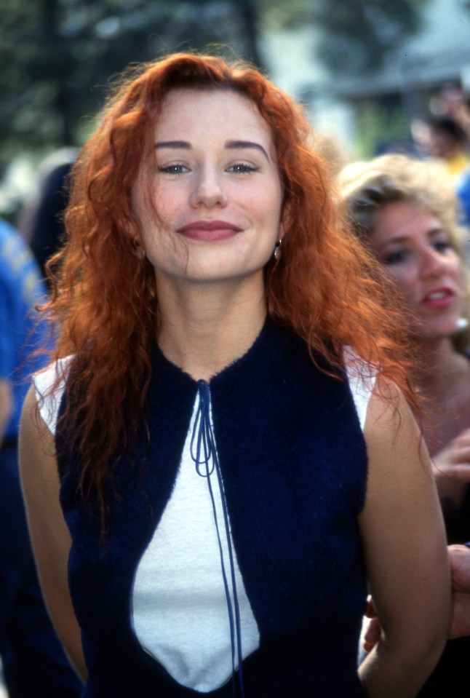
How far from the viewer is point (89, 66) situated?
17.5 meters

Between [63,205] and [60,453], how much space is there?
76.5 inches

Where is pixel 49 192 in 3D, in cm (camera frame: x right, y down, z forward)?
(-72, -60, 372)

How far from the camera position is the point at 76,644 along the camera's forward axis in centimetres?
218

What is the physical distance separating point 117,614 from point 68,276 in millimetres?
766

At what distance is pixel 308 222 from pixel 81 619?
0.94 m

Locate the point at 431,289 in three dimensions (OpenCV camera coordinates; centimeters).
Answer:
(50, -15, 246)

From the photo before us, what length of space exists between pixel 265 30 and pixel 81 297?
744 inches

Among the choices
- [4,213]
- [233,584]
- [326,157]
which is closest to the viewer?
[233,584]

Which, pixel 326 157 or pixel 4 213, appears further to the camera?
pixel 4 213

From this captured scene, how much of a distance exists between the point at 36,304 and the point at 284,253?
589 mm

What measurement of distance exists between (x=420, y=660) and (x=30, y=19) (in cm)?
1779

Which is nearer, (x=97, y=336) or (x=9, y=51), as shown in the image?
(x=97, y=336)

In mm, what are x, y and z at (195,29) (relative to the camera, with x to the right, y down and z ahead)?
(-734, -5913, 17859)

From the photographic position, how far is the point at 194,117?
193 centimetres

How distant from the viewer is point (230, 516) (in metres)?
1.85

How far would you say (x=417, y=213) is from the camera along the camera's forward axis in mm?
2531

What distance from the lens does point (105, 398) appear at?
2.00m

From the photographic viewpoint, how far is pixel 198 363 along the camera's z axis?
1.97 metres

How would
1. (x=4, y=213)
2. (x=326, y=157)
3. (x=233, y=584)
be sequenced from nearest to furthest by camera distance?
(x=233, y=584), (x=326, y=157), (x=4, y=213)

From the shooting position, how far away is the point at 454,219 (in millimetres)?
2672

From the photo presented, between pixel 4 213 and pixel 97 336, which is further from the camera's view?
pixel 4 213

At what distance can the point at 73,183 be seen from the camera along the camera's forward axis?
7.54ft
